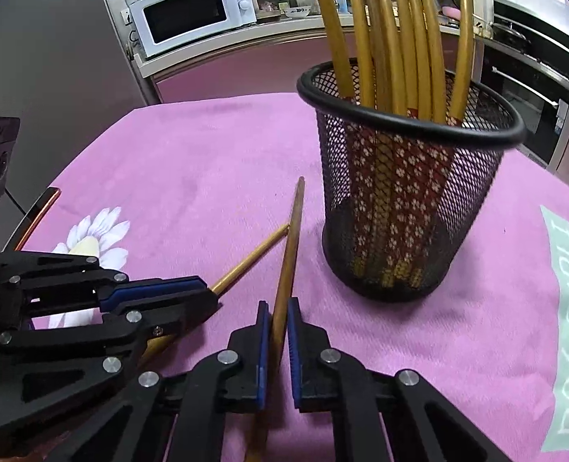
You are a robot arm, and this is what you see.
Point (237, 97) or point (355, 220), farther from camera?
point (237, 97)

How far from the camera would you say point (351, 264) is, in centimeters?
12.0 centimetres

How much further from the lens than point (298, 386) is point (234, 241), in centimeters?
9.5 centimetres

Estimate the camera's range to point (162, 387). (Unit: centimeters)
6.2 centimetres

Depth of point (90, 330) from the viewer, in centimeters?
7.0 centimetres

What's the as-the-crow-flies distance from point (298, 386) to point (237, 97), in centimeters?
34.3 centimetres

